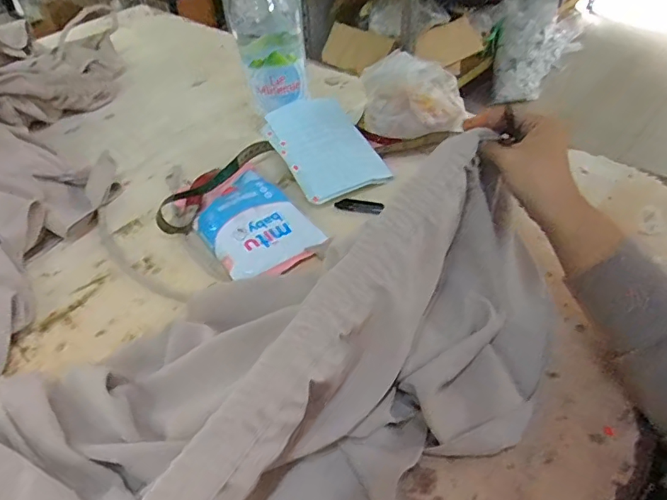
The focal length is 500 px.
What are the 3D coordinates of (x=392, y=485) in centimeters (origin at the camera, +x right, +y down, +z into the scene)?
(4.2, 16.7, 34.9)

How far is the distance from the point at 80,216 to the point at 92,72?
1.156 ft

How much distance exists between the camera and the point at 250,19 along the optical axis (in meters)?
0.603

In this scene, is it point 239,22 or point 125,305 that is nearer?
point 125,305

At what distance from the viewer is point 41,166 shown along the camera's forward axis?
0.610m

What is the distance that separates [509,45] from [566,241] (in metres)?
1.963

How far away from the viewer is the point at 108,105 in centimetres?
78.7

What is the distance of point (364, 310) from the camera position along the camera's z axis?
34.6cm

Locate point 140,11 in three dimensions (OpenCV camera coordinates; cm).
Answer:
(-40.6, -50.4, 107.0)

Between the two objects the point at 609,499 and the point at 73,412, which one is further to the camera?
the point at 73,412

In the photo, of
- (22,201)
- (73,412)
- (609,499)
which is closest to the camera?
(609,499)

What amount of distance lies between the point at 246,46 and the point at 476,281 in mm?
415

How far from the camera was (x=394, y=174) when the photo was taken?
2.001 ft

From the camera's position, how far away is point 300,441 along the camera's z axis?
34.6 cm

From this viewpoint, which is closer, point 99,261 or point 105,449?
point 105,449

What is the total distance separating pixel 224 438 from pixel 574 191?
325 mm

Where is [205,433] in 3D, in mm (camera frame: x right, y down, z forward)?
(-70, 100, 275)

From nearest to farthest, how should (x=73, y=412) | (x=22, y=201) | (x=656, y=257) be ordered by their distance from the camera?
1. (x=73, y=412)
2. (x=656, y=257)
3. (x=22, y=201)

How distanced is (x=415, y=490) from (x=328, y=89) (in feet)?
2.056

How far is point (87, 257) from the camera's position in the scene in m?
0.553

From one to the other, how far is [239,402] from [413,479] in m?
0.151

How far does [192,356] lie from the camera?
0.404 metres

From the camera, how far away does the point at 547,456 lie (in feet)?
1.176
